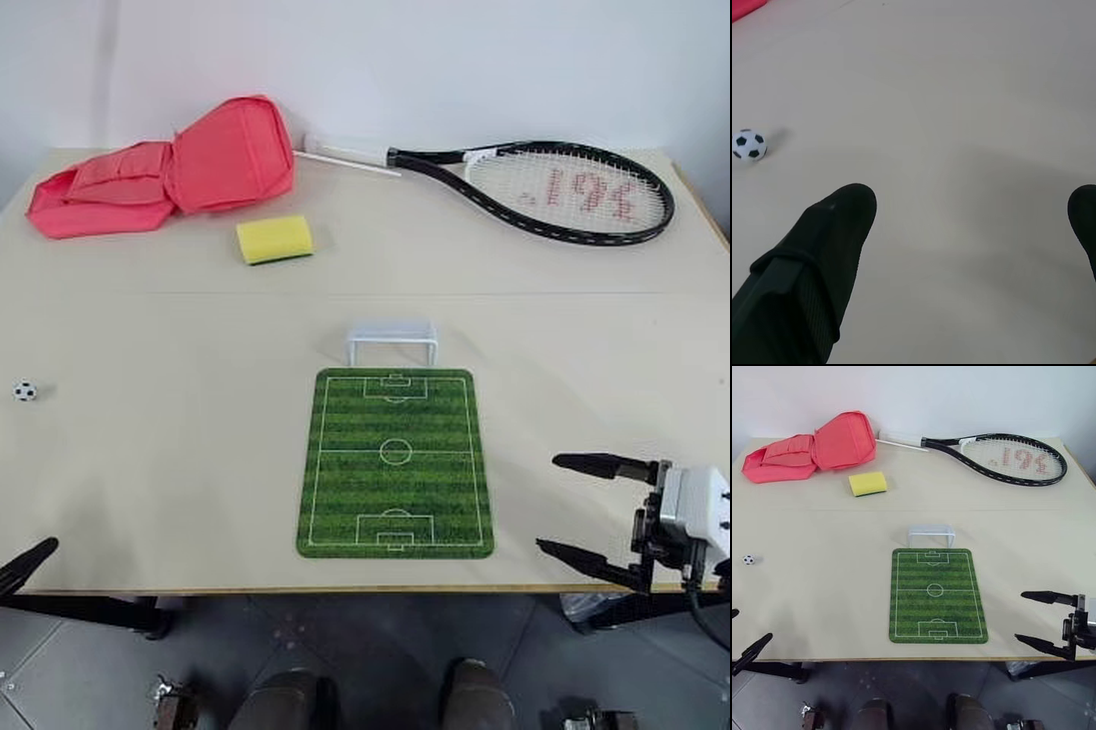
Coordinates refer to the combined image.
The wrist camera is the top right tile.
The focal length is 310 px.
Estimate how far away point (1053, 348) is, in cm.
10.0
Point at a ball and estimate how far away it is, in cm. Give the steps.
Pixel: (748, 144)
Edges: (740, 160), (755, 131)
Apparent size = sqrt((755 - 740)^2 + (160 - 131)^2) = 33 px
Real size: about 2.4 cm
Distance = focal length * real size / apparent size = 310 * 2.4 / 33 = 22.5 cm
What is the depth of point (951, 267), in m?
0.130
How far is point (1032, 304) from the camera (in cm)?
11.2
